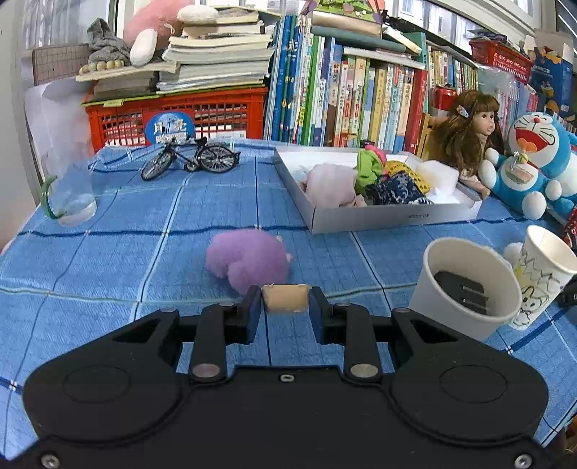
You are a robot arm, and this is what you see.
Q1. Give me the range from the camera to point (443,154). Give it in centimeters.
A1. I'd say 52.9 centimeters.

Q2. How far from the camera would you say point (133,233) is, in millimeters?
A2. Close to 278 millimeters.

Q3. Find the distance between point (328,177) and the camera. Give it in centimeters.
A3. Approximately 32.9 centimeters.

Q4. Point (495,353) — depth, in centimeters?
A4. The depth is 5.3 centimeters.

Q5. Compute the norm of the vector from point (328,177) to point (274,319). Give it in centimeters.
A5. ~19.4 centimeters

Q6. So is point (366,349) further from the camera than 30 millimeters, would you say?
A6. Yes.

